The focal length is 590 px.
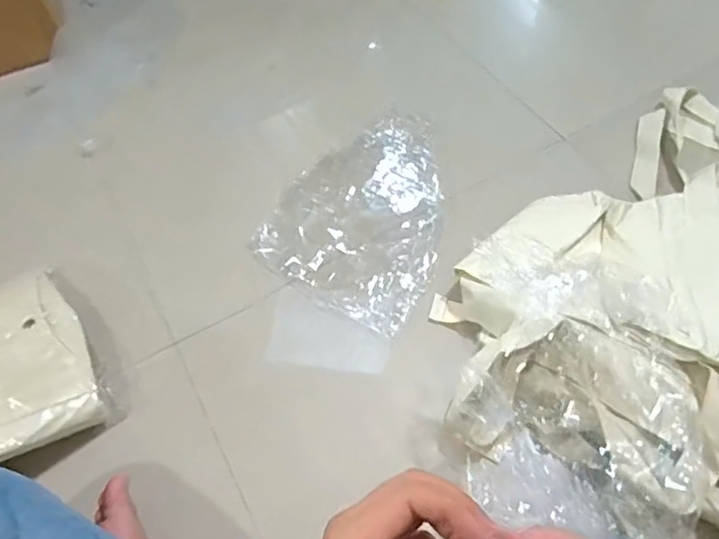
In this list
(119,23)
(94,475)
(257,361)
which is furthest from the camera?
(119,23)

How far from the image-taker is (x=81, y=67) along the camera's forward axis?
3.454ft

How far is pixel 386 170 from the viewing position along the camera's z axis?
768mm

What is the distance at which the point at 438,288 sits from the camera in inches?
28.10

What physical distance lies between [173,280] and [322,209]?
0.218m

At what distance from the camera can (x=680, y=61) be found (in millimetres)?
1238

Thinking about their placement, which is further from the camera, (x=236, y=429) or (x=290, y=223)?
(x=290, y=223)

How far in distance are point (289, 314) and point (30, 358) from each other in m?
0.292

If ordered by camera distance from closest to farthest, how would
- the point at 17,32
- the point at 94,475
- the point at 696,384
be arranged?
the point at 696,384 < the point at 94,475 < the point at 17,32

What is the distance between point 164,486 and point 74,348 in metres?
0.191

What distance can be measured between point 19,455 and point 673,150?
33.94 inches

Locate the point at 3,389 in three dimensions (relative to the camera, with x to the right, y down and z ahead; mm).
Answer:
(-377, 127, 622)

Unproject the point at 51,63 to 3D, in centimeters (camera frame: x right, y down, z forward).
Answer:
(-55.0, -36.7, 105.0)

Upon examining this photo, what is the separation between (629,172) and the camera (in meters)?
0.792

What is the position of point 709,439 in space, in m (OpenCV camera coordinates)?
(0.317, 0.155, 0.534)

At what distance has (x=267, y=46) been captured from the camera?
1.136 meters

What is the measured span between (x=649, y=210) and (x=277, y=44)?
2.487ft

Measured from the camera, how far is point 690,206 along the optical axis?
27.37 inches

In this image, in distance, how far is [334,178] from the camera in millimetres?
778

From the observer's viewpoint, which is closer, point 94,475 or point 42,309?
point 94,475

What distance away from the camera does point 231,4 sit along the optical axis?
1.156 meters

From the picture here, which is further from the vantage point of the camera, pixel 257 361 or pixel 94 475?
pixel 257 361

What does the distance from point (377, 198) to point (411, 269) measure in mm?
104
